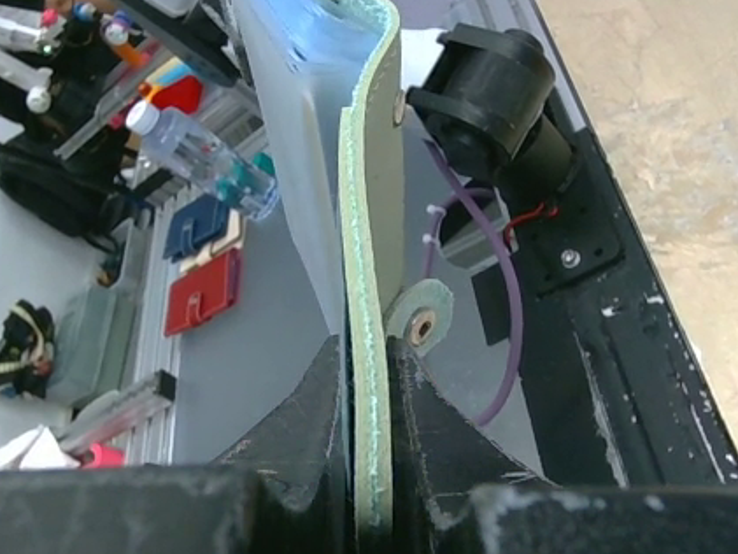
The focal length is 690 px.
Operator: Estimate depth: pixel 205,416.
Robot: The camera is 69.8 centimeters from pixel 205,416.
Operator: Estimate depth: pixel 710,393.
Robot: The camera is 39.5 centimeters from pixel 710,393.
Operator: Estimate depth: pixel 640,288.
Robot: The camera is 45.1 centimeters from pixel 640,288.
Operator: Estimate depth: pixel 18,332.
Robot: The camera is 241.0 centimeters from pixel 18,332.
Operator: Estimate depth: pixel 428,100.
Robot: The camera is 44.1 centimeters from pixel 428,100.
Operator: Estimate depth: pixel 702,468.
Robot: The camera is 37.8 centimeters from pixel 702,468.
